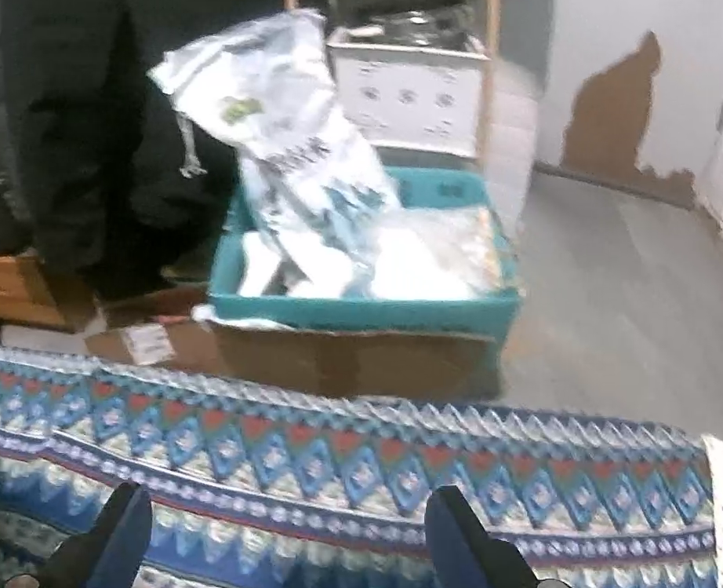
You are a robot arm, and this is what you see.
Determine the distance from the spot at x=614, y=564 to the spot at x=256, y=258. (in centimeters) Roughly 52.3 centimeters.
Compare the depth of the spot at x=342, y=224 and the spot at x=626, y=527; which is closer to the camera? The spot at x=626, y=527.
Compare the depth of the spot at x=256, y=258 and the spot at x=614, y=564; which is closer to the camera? The spot at x=614, y=564.
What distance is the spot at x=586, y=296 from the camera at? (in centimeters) Roughly 108.7 centimeters.
